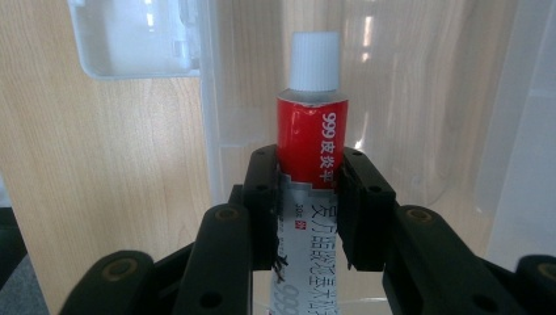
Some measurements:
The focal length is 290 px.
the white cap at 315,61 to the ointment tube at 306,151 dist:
1 inch
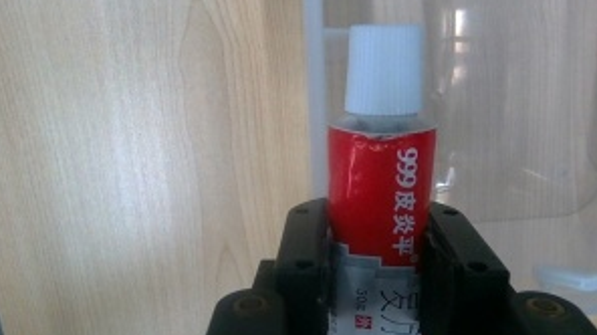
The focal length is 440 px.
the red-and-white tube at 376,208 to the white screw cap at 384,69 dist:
1 inch
